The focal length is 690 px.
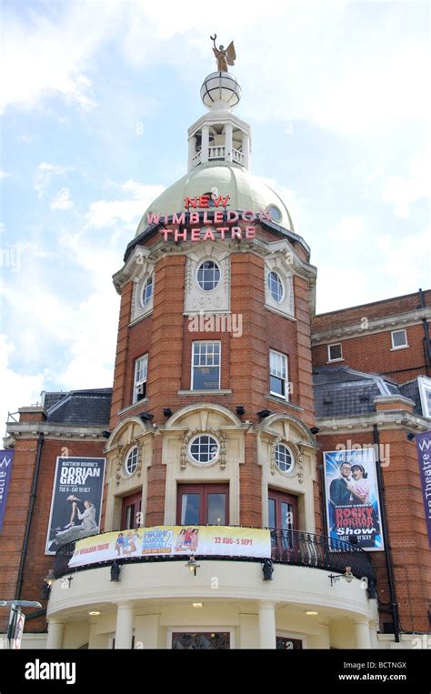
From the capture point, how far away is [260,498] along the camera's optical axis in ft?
78.6

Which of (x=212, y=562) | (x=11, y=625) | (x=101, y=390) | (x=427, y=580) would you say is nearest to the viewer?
(x=11, y=625)

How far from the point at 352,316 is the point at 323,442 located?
1250cm

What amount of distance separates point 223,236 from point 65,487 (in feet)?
40.0

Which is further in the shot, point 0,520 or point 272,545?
point 0,520

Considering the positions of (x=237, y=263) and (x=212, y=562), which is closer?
(x=212, y=562)

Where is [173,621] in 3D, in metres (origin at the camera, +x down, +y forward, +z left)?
(8.76, 22.06, 1.35)

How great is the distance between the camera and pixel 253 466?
24.3 m

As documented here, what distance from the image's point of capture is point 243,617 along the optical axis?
22016 millimetres

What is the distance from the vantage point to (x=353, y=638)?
24.1 m

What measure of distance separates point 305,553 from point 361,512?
4.97 metres

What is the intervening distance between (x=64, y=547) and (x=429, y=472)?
45.9 ft

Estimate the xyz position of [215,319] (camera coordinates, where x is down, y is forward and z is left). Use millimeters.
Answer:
(-1083, 27438, 18)

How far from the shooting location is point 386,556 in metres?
25.5

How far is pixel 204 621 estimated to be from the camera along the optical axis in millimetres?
22000

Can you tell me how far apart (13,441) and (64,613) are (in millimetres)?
9251

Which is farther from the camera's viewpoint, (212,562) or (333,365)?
(333,365)

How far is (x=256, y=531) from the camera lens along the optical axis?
844 inches

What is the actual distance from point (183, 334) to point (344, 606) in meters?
11.5

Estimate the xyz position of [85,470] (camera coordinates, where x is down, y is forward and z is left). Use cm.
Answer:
(516, 2884, 544)

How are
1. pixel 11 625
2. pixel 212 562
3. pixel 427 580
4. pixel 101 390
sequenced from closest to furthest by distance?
1. pixel 11 625
2. pixel 212 562
3. pixel 427 580
4. pixel 101 390

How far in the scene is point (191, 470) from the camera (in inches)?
960

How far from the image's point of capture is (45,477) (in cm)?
2881
